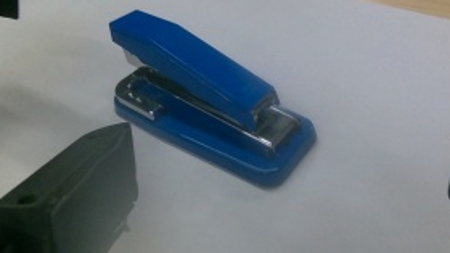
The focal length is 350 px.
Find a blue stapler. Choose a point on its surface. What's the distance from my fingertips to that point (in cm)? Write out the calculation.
Where the fingertips would meet: pixel (289, 134), depth ≈ 11.2 cm
Blue stapler: pixel (192, 95), depth ≈ 20.4 cm
Ahead = object depth - fingertip depth = 20.4 - 11.2 = 9.2 cm
Right of the fingertips ≈ -4.9 cm
Down from the fingertips ≈ -1.7 cm
Distance = √(ahead² + right² + down²) = √(9.2² + (-4.9)² + (-1.7)²) = 10.6 cm
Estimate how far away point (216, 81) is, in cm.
18.2
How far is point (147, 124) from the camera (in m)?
0.213
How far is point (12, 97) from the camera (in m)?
0.259
